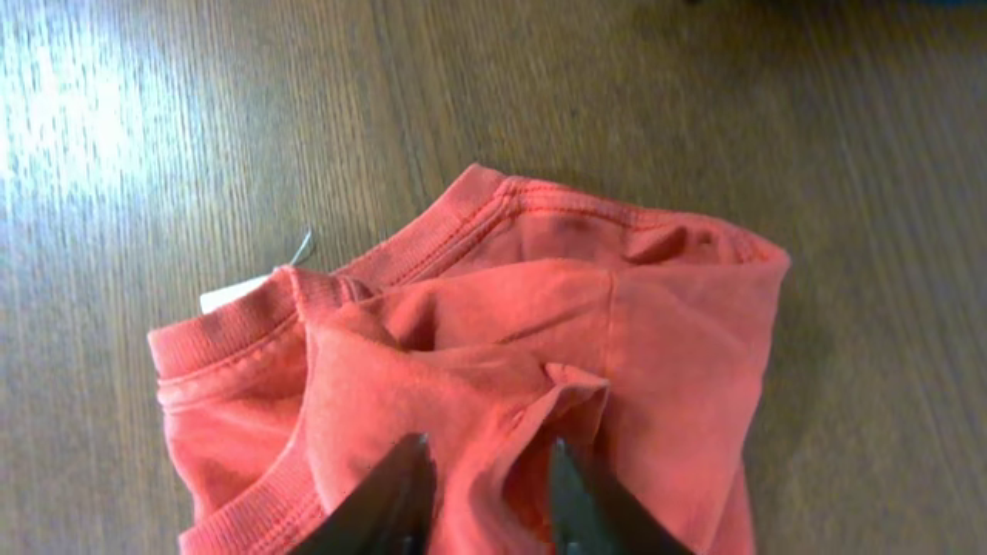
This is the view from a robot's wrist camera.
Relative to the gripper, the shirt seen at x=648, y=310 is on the right.
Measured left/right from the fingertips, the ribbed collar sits 7.4 centimetres left.
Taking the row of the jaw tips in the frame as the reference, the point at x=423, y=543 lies below it.
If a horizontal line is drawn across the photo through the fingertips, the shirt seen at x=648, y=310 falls above it.
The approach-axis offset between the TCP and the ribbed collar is 4.9 centimetres.
